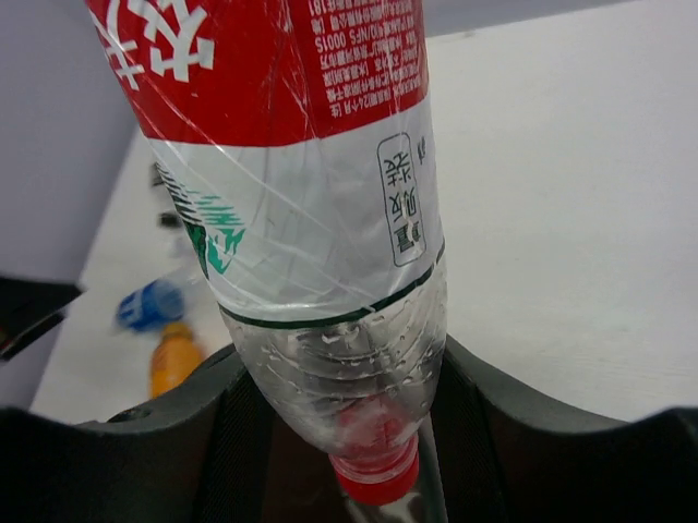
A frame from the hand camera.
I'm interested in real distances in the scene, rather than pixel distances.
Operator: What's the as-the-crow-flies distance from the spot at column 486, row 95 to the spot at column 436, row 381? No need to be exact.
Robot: 51 cm
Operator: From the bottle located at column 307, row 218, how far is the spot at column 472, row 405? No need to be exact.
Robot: 5 cm
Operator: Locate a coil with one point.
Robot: can't see any coil
